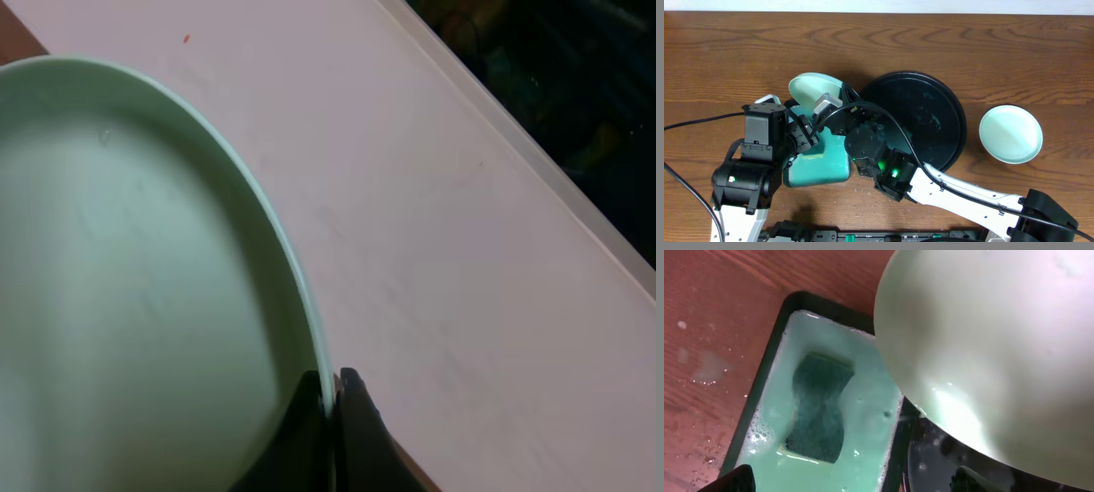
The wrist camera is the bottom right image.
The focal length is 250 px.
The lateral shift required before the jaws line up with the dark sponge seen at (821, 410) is 0.04 m left.
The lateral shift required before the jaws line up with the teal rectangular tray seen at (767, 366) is 0.10 m left.
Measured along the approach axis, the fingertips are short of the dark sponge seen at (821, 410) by 0.19 m.
